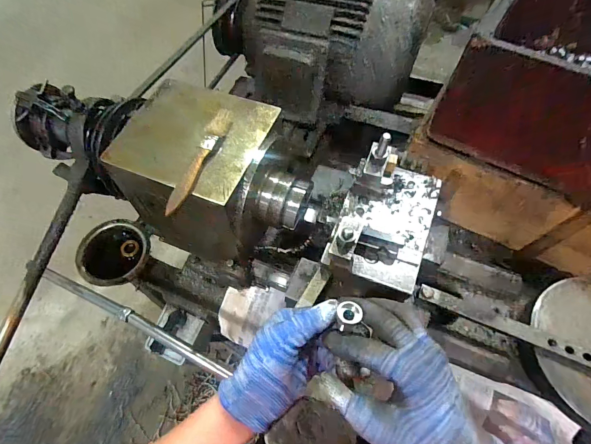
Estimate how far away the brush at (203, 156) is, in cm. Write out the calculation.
Edge pixels: (226, 109), (171, 215)
Real size across the line of sight ~ 13.4 cm
Apparent size = sqrt((226 - 171)**2 + (215 - 109)**2) = 119 px
Focal length ~ 330 px
Depth = focal length * real size / apparent size = 330 * 13.4 / 119 = 37.2 cm
